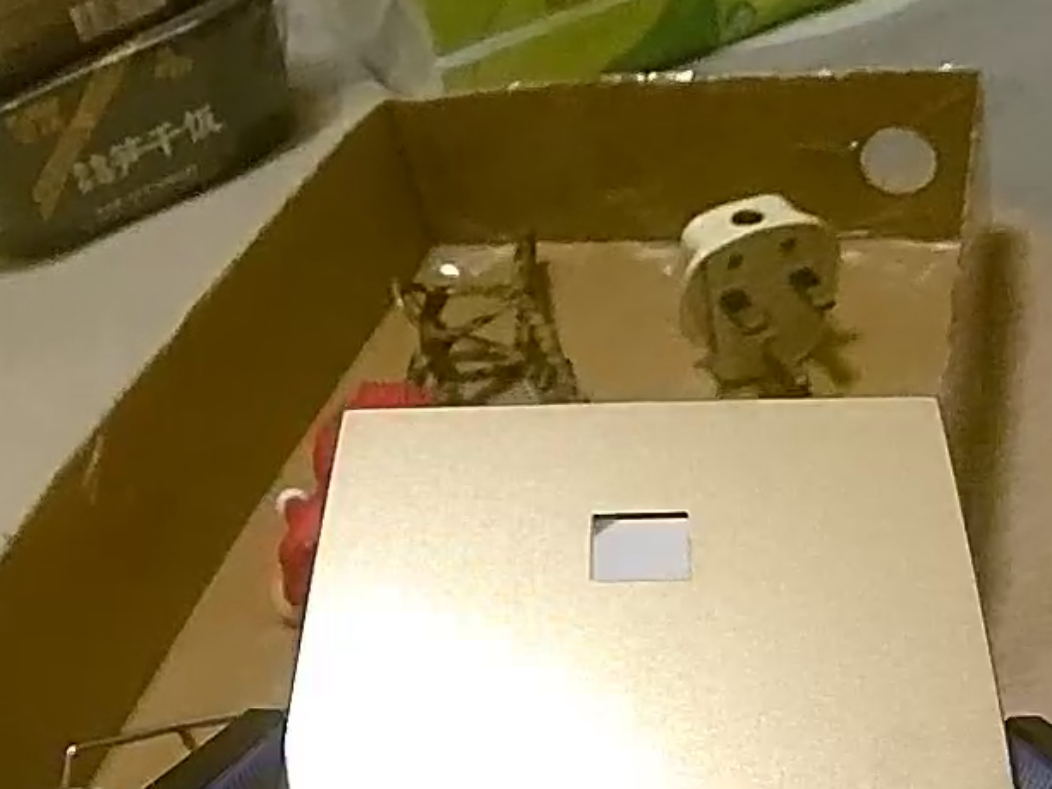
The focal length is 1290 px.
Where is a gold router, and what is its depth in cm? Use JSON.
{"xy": [651, 700], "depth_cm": 13.3}
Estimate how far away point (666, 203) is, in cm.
43.8
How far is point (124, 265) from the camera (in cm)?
54.0
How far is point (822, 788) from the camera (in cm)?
12.4
